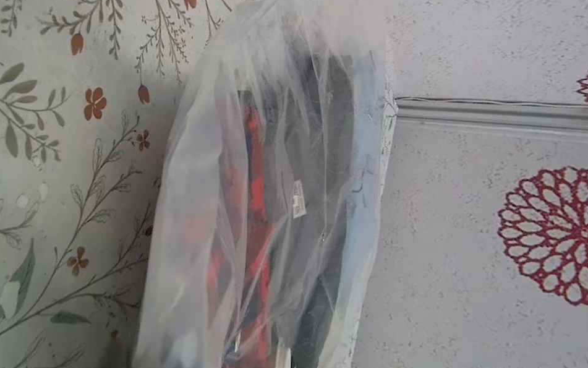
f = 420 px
Input: Is it the case that the point at [120, 242] lies farther from the camera than the point at [562, 300]?
Output: no
Input: The point at [514, 38]: more than 100cm from the lens or not?
Output: no
Input: Which of the point at [4, 285] and the point at [580, 191] is at the greater distance from the camera?
Output: the point at [580, 191]
Input: Camera distance of the point at [474, 44]?
Output: roughly 73.6cm
Input: Estimate how far from the lens the point at [482, 349] is.
Output: roughly 84.3cm
Input: Please determine how far apart the point at [4, 285] and the point at [562, 300] are.
Output: roughly 84.9cm
